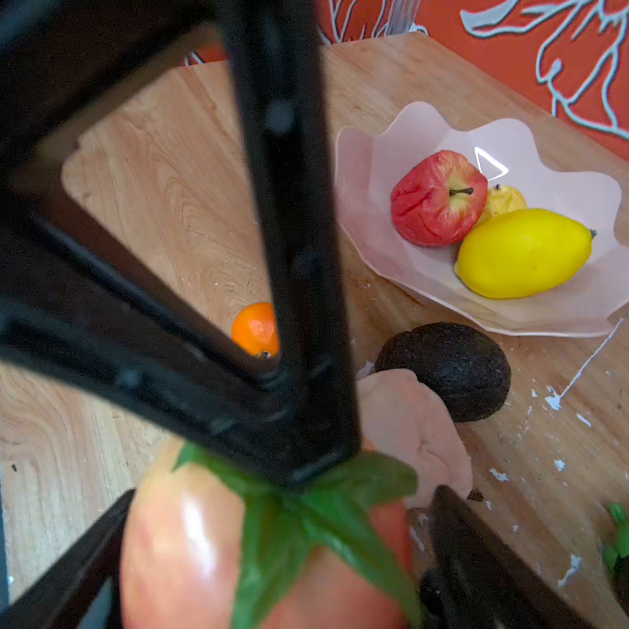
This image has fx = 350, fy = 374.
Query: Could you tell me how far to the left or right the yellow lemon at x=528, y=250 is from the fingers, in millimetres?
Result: Right 169 millimetres
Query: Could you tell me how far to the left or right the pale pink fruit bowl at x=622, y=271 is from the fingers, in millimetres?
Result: Right 251 millimetres
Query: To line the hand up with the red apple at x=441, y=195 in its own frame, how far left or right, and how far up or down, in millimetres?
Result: Right 120 millimetres, then up 37 millimetres
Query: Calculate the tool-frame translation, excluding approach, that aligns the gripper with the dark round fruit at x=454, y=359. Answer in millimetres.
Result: Right 98 millimetres, then down 32 millimetres
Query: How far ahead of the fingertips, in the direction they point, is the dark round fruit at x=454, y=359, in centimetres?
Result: 11.4 centimetres
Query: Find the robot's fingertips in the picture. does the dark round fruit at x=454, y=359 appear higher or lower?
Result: Higher
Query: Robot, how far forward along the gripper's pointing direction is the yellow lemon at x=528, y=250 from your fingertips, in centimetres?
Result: 18.1 centimetres
